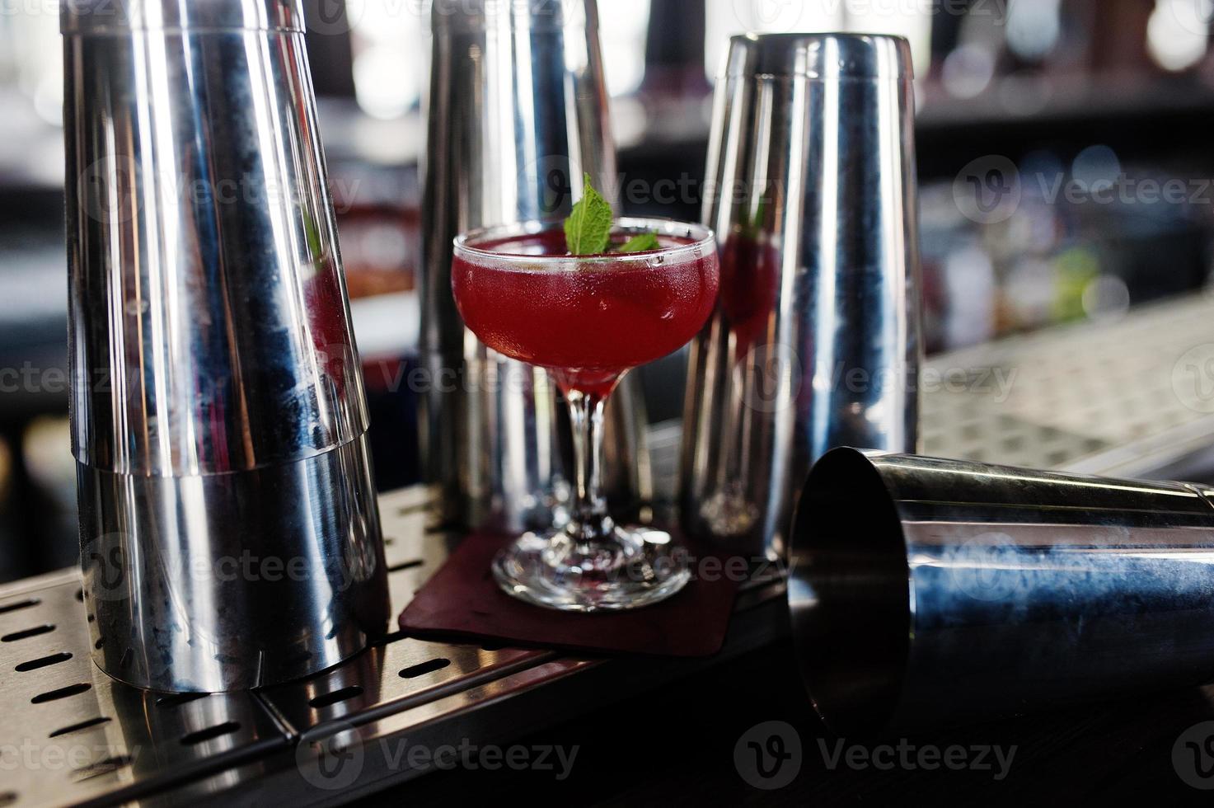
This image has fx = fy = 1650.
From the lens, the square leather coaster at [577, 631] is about 0.550 m away.
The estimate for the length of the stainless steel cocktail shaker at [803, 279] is 0.188 m.
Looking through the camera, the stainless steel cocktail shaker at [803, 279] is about 0.586 m away.
